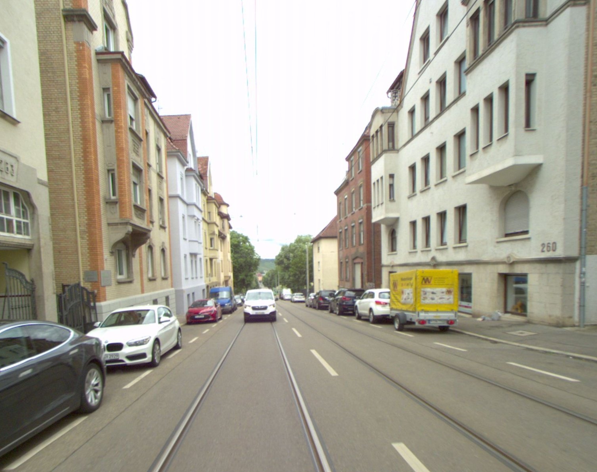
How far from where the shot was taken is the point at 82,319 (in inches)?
486

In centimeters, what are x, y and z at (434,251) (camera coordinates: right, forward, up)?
(681, 1952, -92)

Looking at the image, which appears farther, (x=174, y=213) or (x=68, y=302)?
(x=174, y=213)

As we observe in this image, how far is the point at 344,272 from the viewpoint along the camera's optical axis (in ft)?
129

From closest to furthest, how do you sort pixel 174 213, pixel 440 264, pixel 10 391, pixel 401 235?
pixel 10 391
pixel 440 264
pixel 401 235
pixel 174 213

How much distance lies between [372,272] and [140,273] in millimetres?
19511

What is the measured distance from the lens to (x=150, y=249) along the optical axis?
19995 mm

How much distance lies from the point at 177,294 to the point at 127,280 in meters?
11.1

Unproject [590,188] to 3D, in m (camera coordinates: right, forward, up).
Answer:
(8.19, 11.63, 1.22)

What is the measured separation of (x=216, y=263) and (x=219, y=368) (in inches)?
1662

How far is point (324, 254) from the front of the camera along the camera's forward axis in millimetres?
53127

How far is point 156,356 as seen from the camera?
7.65m

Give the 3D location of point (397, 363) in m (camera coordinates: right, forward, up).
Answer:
(2.16, 7.95, -2.84)

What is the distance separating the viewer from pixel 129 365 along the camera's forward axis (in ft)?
22.8

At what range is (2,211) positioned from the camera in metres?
8.58

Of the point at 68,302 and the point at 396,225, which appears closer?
the point at 68,302

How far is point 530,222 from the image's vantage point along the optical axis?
13.3 meters

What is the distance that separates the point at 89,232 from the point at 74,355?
9.68m

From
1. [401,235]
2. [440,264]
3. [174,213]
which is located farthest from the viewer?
[174,213]

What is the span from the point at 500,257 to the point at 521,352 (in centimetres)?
549

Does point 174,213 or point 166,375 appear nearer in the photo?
point 166,375

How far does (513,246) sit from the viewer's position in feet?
45.0

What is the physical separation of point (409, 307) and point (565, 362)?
4.94 m
